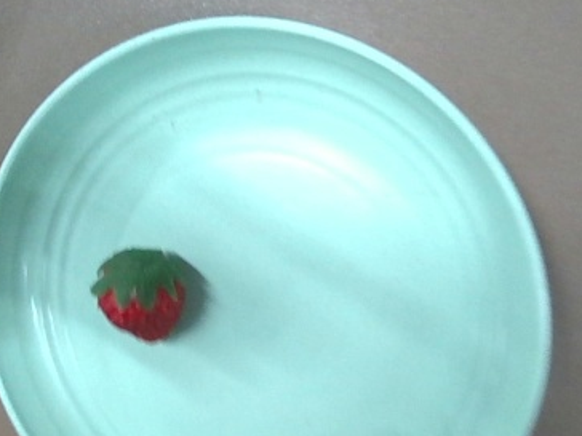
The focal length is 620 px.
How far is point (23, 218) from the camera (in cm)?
22.5
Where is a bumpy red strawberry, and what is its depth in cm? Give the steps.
Location: (139, 288)
Edge pixels: (99, 274), (182, 306)
Apparent size = √((182 - 99)² + (306 - 274)²) = 89 px
Real size ≈ 3.0 cm
Depth = focal length × real size / apparent size = 620 × 3.0 / 89 = 20.9 cm
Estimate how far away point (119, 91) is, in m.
0.207
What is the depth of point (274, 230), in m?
0.218
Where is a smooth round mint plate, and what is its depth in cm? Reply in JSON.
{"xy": [358, 344], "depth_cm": 22.1}
